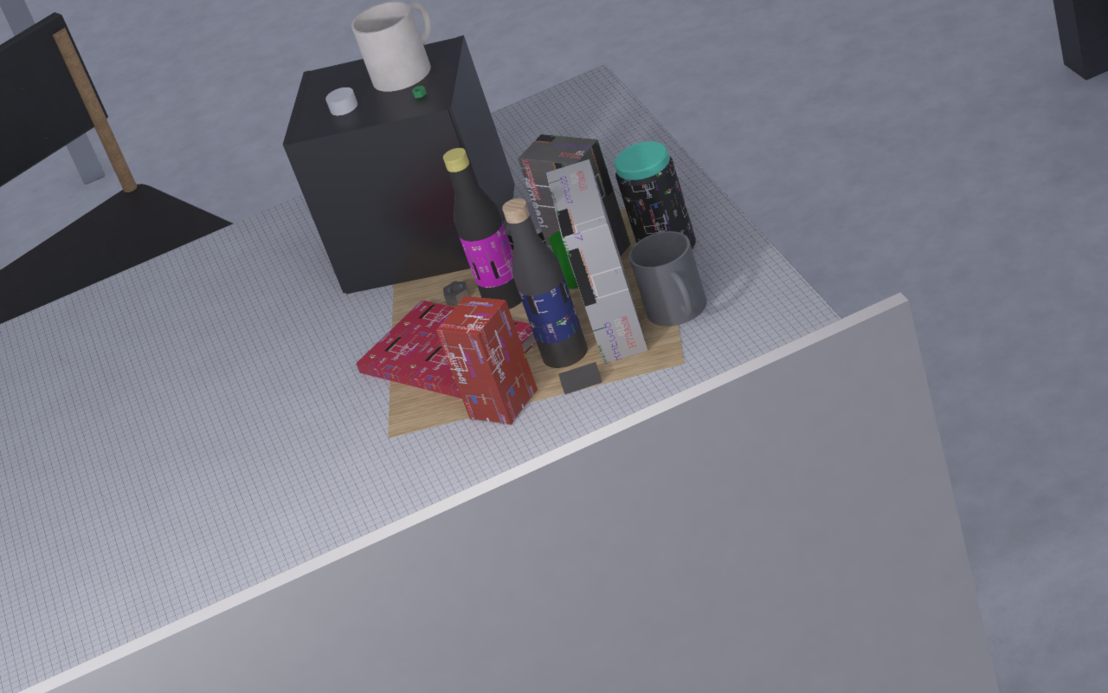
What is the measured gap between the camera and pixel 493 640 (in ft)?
8.362

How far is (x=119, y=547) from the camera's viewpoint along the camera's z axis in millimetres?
2808

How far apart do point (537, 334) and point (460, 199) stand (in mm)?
216

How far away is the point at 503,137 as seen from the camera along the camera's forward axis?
3373mm

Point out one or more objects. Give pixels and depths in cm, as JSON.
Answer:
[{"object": "box", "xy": [595, 262], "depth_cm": 274.5}, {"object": "mug", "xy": [667, 278], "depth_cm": 281.4}]

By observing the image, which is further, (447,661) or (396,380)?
(396,380)

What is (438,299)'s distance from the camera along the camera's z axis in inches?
120.48

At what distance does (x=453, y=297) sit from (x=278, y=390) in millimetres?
264

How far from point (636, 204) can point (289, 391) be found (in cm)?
52.2

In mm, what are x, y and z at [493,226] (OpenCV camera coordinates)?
(-78, -156, 2927)

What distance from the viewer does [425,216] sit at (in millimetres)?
3053

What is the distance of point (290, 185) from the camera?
525.0 centimetres

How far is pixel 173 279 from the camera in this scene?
10.851 ft

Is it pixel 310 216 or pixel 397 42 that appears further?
pixel 310 216

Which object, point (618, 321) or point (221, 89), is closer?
point (618, 321)

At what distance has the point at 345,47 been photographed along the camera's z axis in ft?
18.896

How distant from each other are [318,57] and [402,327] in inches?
113.24

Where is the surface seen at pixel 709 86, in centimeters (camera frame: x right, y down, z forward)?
(35.1, -58.7, 507.7)
